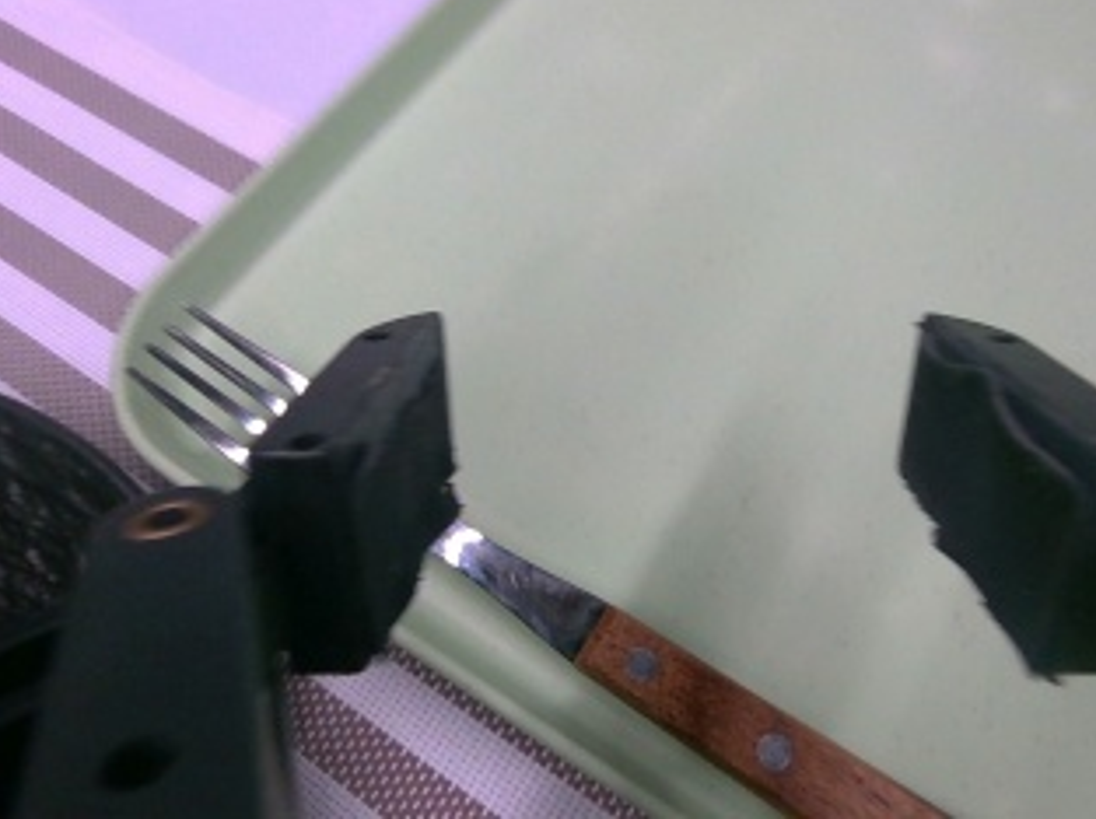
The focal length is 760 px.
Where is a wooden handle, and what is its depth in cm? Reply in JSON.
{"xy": [803, 775], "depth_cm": 13.1}
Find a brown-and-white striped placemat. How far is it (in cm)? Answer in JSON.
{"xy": [71, 148], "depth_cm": 20.2}
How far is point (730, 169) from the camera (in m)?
0.19
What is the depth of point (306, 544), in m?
0.07
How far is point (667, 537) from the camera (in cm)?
15.3
